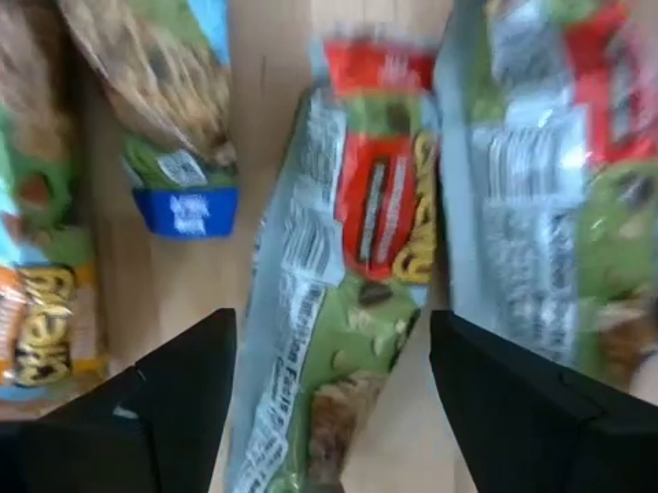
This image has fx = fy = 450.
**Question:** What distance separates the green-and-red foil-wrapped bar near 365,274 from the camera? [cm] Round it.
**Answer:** Its depth is about 9 cm.

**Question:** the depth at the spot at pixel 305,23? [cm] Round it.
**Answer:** I'd estimate 10 cm.

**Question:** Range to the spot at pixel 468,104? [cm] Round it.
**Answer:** That's 9 cm.

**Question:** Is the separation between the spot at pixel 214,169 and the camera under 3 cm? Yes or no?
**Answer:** no

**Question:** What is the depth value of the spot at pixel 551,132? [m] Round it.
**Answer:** The depth is 0.09 m.

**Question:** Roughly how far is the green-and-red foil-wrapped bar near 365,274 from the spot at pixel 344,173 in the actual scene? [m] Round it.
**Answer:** 0.02 m or so.

